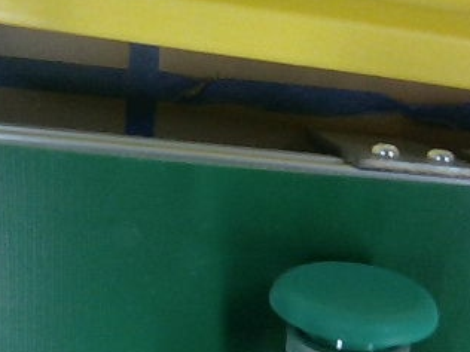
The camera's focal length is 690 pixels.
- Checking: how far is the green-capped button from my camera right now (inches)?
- around 6.6 inches
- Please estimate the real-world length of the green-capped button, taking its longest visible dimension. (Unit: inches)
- around 1.6 inches
